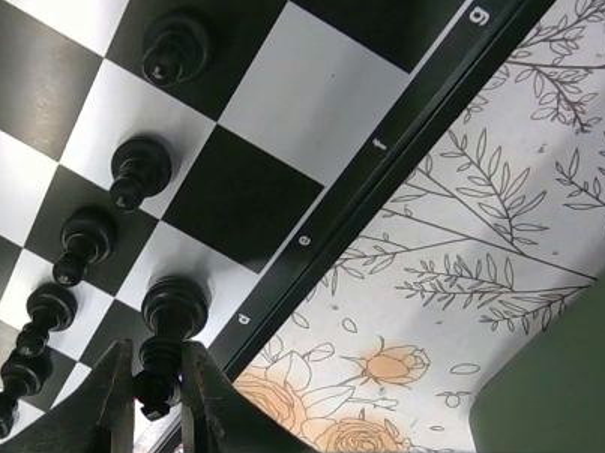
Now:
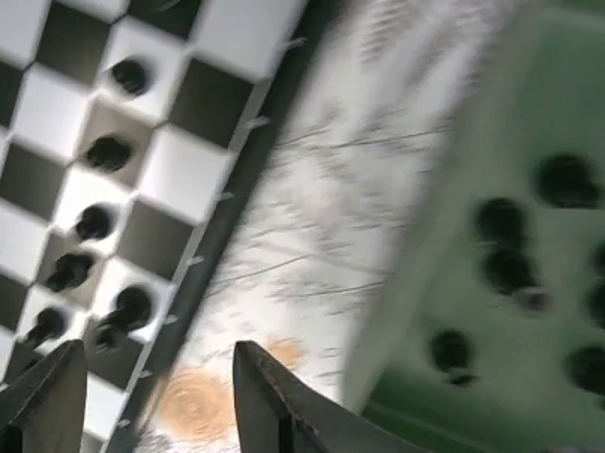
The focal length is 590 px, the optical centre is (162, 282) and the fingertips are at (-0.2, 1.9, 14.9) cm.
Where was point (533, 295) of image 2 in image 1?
out of view
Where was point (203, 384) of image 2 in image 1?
[263, 388]
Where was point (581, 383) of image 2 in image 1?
out of view
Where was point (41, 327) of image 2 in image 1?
[42, 308]
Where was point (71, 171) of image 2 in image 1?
[101, 71]
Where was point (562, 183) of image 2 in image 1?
out of view
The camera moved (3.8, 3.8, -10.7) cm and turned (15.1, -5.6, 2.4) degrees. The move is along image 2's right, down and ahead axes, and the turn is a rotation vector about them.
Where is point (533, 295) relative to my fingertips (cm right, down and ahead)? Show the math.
Same point in image 1: out of view, so can't triangulate
Estimated depth ~ 23.7 cm
Right of the camera ~ 15.1 cm
Down from the camera ~ 0.5 cm
From the fingertips = (right, down, depth) - fingertips = (15.1, 0.5, 23.7) - (-0.2, 1.9, 14.9) = (15.3, -1.4, 8.8) cm
Between the fingers? no
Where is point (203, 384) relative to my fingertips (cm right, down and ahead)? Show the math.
Same point in image 1: (263, 388)
Lens distortion: small
Corrected for the turn = (263, 388) rotated by (-15.1, 5.6, -2.4) degrees = (344, 559)
Shift in y = 559 - 384 = 175 px
Pixels from centre = 559 - 282 = 277 px
Depth = (focal length * move down - pixels from centre * move ahead) / shift = (590 * 3.8 - 277 * (-10.7)) / 175 = (2242 - (-2963.9)) / 175 = 5205.9 / 175 = 29.7 cm
Right of the camera = (x - centre x) * depth / focal length = (203 - 162) * 29.7 / 590 = 2.1 cm
Down from the camera = (y - centre y) * depth / focal length = (384 - 282) * 29.7 / 590 = 5.1 cm
From the fingertips = (right, down, depth) - fingertips = (2.1, 5.1, 29.7) - (-0.2, 1.9, 14.9) = (2.3, 3.2, 14.8) cm
Between the fingers? no
